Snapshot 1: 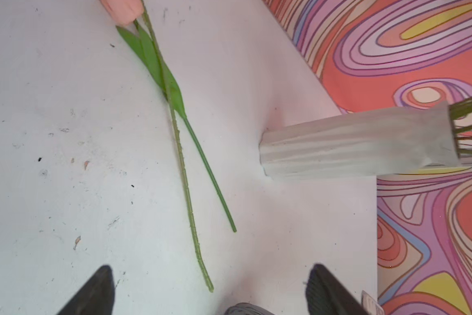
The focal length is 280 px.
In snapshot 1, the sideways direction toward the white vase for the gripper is right.
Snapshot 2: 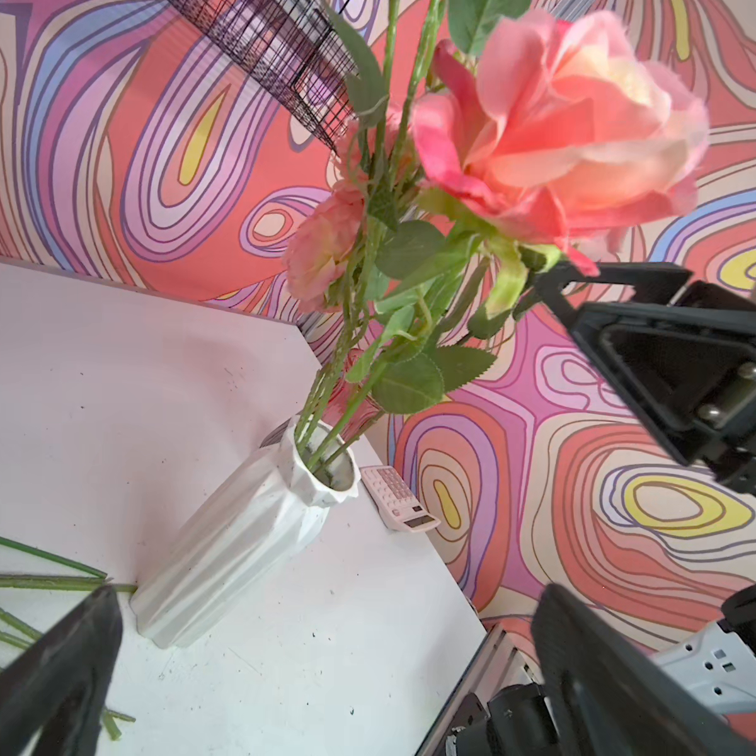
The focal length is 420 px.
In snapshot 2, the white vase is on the left.
